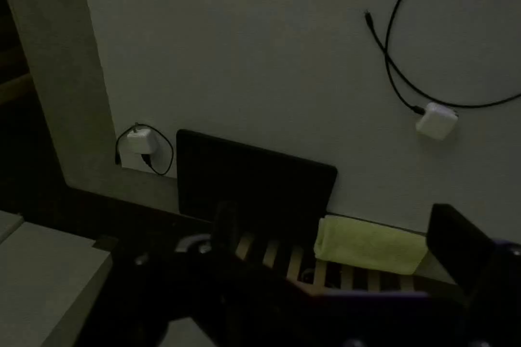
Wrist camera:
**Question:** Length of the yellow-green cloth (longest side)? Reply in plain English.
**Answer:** Around 215 mm long.

